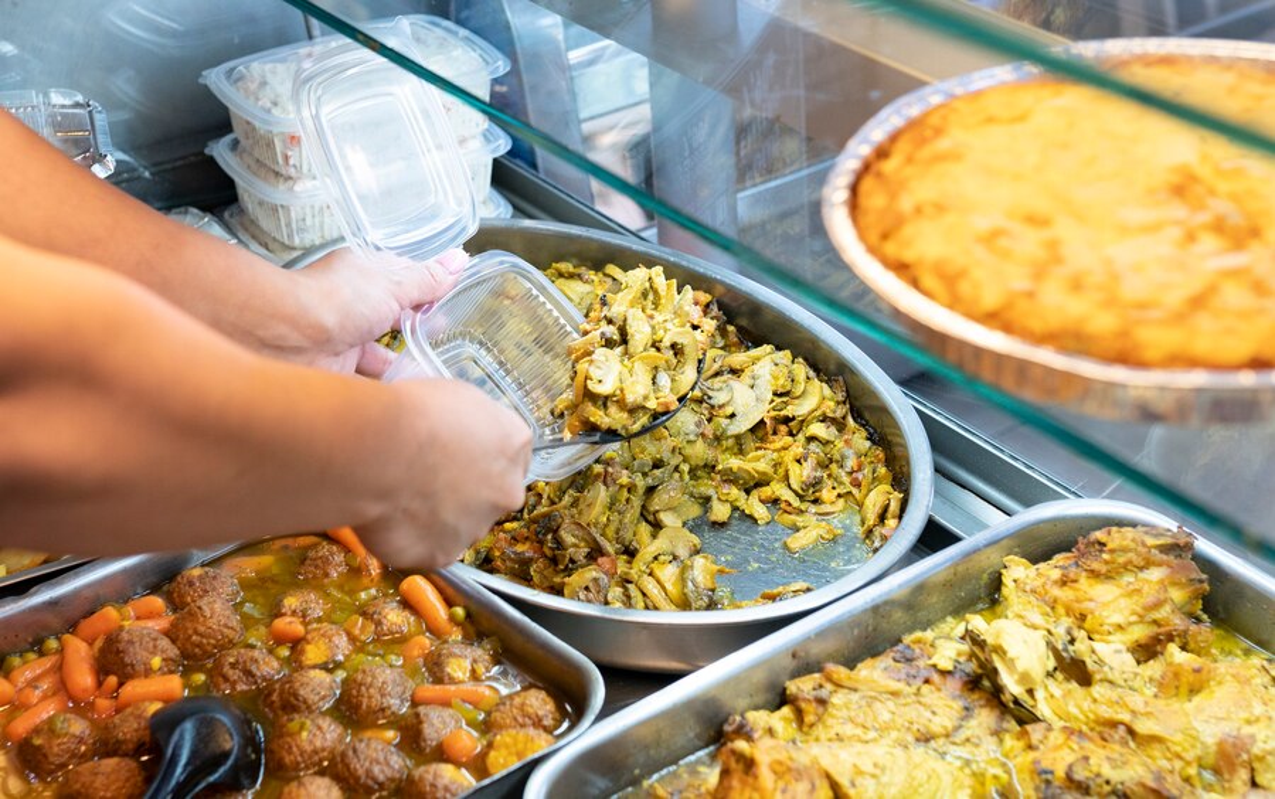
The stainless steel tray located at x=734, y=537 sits 45.5 inches from the camera.
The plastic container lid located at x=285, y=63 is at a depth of 53.6 inches.
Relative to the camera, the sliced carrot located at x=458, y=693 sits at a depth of 41.0 inches.
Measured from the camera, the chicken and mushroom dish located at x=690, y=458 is 46.9 inches away.
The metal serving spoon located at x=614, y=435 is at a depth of 42.4 inches.
